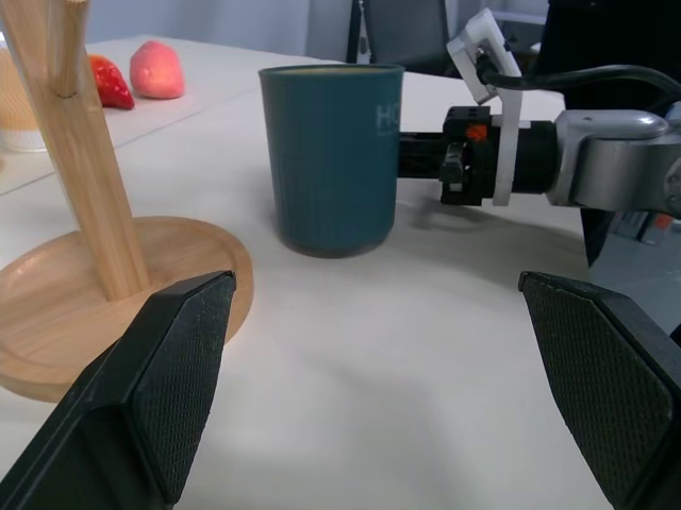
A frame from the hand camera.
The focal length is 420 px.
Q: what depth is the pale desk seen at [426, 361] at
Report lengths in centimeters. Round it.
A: 19 centimeters
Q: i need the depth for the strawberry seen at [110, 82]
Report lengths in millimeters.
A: 448 millimeters
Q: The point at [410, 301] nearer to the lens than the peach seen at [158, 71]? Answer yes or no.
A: Yes
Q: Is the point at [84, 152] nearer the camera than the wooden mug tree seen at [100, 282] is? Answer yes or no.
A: Yes
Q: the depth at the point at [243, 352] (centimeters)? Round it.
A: 19 centimeters
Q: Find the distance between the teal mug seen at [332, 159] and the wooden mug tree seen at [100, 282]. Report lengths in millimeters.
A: 135 millimeters
